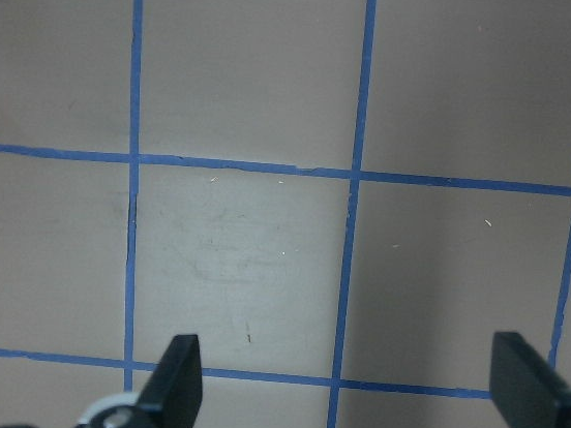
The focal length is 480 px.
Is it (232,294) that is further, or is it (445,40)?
(232,294)

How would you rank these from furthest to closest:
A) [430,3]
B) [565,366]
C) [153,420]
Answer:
[565,366] → [430,3] → [153,420]

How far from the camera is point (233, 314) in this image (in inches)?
21.46

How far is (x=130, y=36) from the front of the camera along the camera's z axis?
0.52m

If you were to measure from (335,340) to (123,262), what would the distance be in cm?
25.3

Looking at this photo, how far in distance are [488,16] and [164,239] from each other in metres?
0.41

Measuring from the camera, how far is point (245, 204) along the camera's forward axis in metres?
0.53

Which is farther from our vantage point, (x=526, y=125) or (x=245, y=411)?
(x=245, y=411)

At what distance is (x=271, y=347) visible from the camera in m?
0.55

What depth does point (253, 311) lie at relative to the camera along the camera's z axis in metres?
0.54

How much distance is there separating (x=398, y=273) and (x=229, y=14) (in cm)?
32.6

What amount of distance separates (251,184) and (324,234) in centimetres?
9.5

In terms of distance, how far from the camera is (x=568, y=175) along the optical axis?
498 millimetres

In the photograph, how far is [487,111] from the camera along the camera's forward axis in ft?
1.63

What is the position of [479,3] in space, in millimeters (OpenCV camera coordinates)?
(196, -213, 484)

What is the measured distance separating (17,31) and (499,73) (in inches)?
19.84

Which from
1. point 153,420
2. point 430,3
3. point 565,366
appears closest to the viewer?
point 153,420

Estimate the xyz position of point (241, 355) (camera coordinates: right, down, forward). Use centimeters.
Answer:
(-5.0, 16.1, 55.1)

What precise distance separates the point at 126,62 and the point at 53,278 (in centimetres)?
25.3

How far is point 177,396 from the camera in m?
0.12

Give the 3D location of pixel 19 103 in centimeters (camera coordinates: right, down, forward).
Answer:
(-28.4, -11.8, 53.4)

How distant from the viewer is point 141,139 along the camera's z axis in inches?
20.80

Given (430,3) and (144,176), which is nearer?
(430,3)
